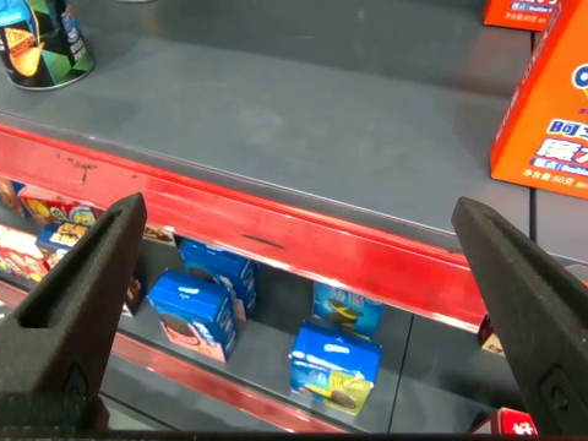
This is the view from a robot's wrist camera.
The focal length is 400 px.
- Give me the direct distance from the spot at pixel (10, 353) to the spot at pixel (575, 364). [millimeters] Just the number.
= 100
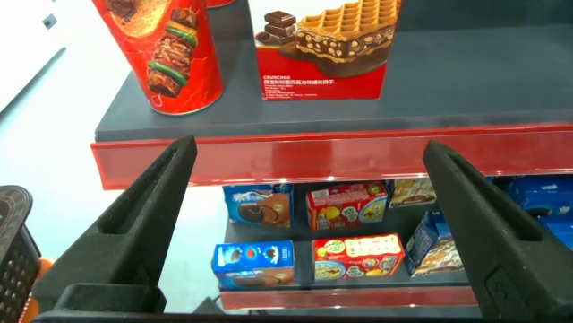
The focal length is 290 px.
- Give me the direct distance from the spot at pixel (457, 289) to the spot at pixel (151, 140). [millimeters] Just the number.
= 540
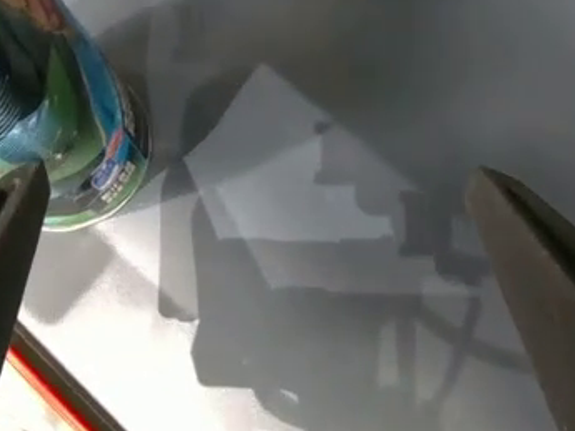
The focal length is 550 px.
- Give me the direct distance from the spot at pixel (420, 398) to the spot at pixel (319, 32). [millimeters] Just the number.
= 149
